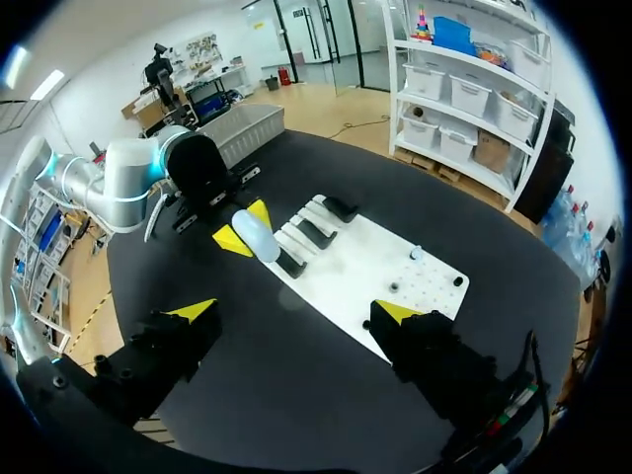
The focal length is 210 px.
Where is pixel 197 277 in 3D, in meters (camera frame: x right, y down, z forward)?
(-0.185, 0.083, 0.324)

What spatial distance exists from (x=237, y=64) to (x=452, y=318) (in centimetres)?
475.4

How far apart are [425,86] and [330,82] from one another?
282.5 centimetres

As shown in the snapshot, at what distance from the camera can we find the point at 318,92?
2.910 metres

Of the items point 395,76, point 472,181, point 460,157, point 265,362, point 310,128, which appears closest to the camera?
point 265,362

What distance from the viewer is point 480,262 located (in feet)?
0.775

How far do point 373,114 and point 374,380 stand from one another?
8.647 feet

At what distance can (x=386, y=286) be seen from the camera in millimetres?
253

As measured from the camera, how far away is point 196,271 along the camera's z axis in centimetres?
33.3

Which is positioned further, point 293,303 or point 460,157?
point 460,157

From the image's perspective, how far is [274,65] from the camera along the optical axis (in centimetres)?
335.2

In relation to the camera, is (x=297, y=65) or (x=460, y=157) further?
(x=297, y=65)

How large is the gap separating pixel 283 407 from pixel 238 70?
4.743 metres

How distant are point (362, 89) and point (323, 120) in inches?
55.76

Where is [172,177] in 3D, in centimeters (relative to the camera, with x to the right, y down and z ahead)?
(-15.5, -6.3, 20.7)

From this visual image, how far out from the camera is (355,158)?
43.9 centimetres

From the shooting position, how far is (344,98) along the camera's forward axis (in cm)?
259.2

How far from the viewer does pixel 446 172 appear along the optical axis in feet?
4.269

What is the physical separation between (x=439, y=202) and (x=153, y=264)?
0.588m

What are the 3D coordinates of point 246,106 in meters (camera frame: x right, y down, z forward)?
(-0.206, -0.450, 0.641)

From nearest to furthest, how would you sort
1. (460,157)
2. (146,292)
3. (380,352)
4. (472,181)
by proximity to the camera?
(380,352) → (146,292) → (460,157) → (472,181)

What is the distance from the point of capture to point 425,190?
0.347m
